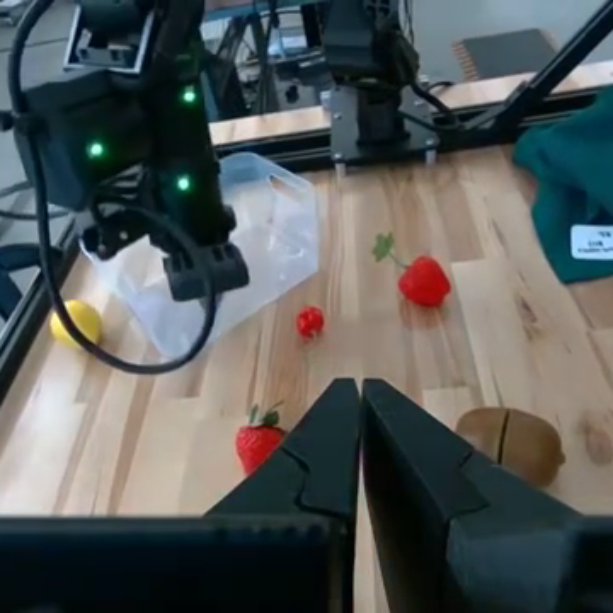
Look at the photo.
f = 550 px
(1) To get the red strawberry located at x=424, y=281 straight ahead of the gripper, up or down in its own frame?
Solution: down
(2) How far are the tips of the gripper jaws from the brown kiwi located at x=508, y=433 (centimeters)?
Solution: 25.7
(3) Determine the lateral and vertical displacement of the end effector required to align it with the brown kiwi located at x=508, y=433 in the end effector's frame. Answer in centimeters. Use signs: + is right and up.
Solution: [10.6, -12.9]
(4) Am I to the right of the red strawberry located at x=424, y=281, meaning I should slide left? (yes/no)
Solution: no
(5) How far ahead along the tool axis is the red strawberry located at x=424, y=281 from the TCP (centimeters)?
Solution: 35.7
